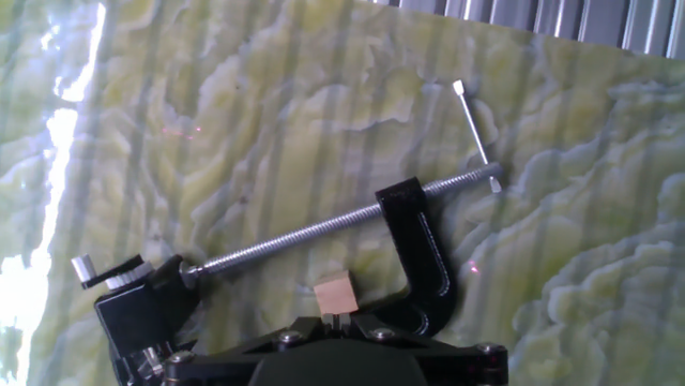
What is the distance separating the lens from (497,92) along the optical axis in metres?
0.404

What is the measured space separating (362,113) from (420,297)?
0.518 feet

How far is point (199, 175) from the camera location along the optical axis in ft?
1.306

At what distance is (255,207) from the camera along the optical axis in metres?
0.401

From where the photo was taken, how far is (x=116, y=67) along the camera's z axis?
1.286 feet

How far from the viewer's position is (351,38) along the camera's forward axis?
0.398 metres

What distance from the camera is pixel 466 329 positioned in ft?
1.341

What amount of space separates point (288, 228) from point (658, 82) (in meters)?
0.335

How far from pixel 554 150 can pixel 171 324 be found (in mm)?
327

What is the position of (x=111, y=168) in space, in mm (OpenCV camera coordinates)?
(-190, -16, 396)

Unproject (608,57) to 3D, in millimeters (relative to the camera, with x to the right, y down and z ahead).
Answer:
(220, -110, 407)

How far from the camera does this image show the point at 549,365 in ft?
1.352

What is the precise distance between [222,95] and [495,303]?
0.937 feet

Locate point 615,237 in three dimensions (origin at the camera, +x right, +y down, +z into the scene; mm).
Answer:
(228, 41, 411)

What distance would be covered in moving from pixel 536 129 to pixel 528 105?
0.021m

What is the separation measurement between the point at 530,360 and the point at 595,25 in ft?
0.941

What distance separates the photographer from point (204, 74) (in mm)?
394

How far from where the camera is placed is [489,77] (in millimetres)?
403
